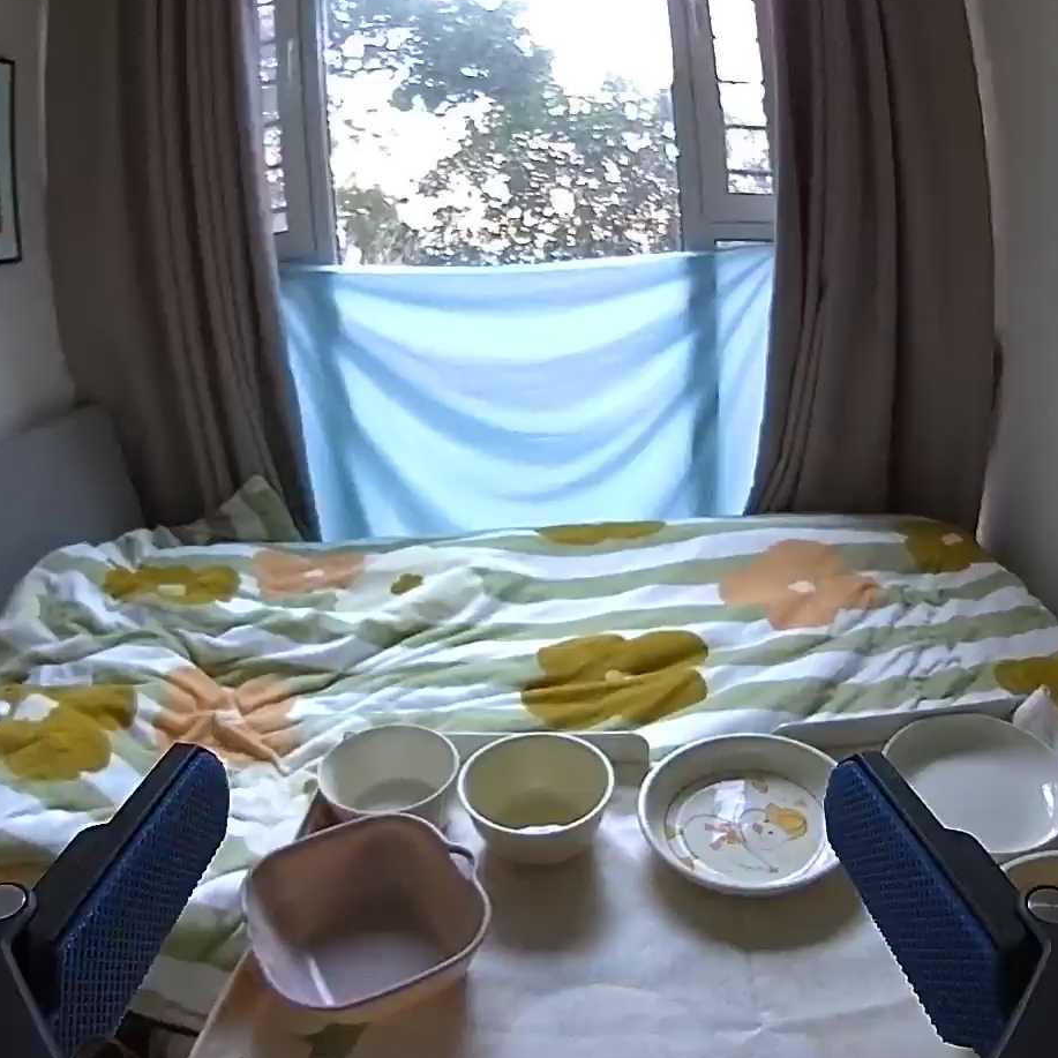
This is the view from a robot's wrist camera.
In the wrist camera image, does the plain white plate @ <983, 780> need to be moved right or left to be at the cream bowl @ <389, 771>?
A: right
B: left
=> B
If the white cloth @ <646, 1034> were pushed to the cream bowl @ <389, 771>, would it move closer to the viewer or farther from the viewer?
A: farther
B: closer
=> A
Hey, quick question: would the yellowish bowl @ <537, 792> be too wide for the gripper if the fingers open to 7 inches?
A: Yes
B: No
=> B
Against the white cloth @ <646, 1034>, is the yellowish bowl @ <537, 792> nearer to or farther from the camera? Select closer or farther.
A: farther
B: closer
=> A
To head to the plain white plate @ <983, 780>, should the white cloth @ <646, 1034> move down or up in the image?
A: down
B: up
=> B
